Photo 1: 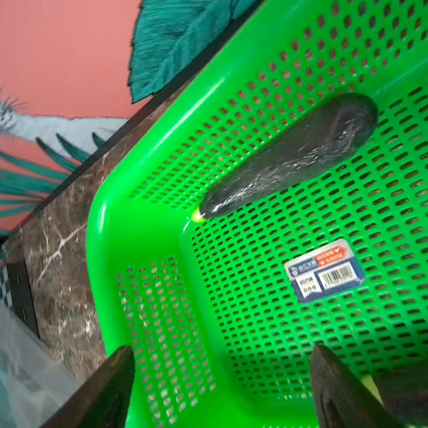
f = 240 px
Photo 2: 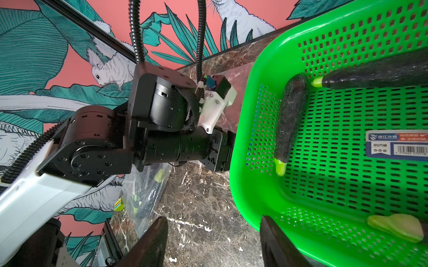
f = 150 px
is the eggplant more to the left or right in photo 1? Right
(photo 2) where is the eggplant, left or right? Right
